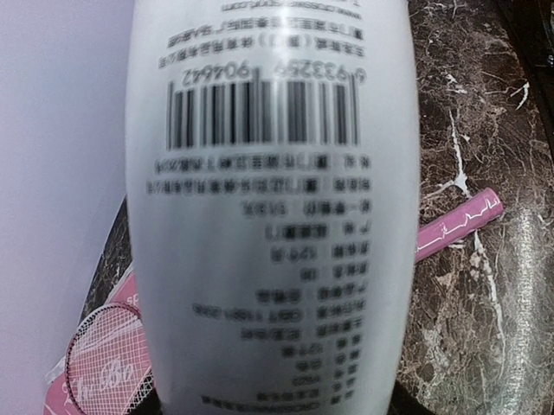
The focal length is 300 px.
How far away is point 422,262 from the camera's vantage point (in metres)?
0.249

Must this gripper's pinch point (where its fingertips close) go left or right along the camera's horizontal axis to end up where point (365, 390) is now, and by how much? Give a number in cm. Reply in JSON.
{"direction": "right", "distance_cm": 1.7}

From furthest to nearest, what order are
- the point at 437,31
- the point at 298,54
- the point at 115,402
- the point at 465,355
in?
the point at 437,31 → the point at 115,402 → the point at 465,355 → the point at 298,54

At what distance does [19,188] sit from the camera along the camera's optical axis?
1.343 ft

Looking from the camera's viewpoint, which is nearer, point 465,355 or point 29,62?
point 465,355

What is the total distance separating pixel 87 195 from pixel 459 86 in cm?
67.0

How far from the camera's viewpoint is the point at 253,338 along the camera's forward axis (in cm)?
4.6

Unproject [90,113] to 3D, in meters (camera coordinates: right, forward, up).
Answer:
(-0.376, 0.524, 0.200)

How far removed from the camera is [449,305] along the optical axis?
0.219 m

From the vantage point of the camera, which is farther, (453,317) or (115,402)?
(115,402)

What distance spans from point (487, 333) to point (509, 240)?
0.285 feet

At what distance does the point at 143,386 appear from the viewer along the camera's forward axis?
31.7 cm

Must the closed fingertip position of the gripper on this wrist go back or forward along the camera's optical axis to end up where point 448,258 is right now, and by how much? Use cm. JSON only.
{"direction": "forward", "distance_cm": 14.5}

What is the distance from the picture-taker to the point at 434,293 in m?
0.231

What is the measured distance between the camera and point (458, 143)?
27.8 centimetres

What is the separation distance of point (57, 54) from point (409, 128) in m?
0.671

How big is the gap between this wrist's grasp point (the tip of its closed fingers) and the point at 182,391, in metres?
0.047

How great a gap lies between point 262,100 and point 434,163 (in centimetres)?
30.2

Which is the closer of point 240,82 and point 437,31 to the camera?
point 240,82

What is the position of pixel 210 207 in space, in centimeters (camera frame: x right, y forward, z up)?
(-0.9, 4.6, 0.0)

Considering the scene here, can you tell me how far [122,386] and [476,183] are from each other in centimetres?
50.7

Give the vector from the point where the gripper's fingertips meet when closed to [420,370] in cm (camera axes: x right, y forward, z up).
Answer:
(12.7, 11.4, -8.5)

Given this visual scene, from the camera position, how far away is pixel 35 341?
1.365 feet

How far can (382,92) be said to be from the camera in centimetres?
4.7

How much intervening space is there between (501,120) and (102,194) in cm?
69.4

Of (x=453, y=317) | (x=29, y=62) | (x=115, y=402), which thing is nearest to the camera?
(x=453, y=317)

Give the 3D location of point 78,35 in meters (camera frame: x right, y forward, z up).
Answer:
(-0.411, 0.470, 0.373)
